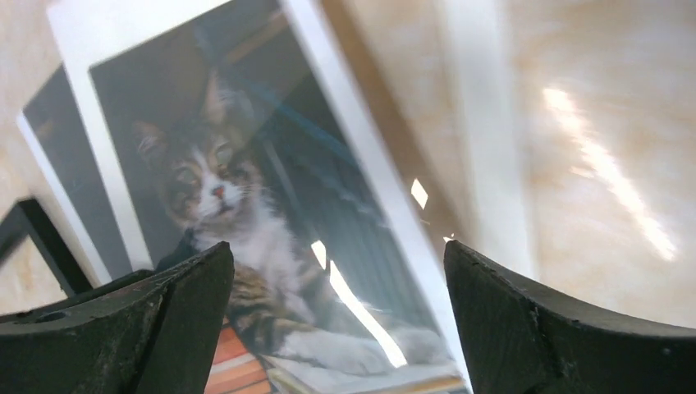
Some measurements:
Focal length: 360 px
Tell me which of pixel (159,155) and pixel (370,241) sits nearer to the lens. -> pixel (370,241)
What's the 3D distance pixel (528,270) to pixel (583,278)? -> 2.5 cm
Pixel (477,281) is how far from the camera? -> 11.3 cm
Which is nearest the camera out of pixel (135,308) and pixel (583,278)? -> pixel (135,308)
